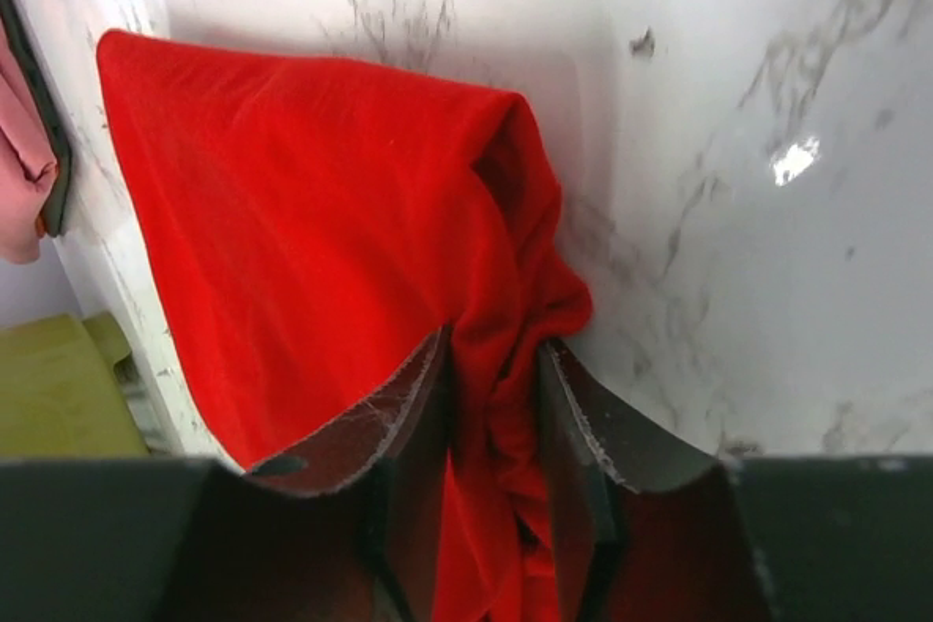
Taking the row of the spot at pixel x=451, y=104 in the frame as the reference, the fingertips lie below it.
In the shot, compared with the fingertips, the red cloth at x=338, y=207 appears higher.
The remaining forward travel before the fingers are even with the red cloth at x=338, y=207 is 36 millimetres.
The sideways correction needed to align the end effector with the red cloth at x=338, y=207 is 41 millimetres to the left.
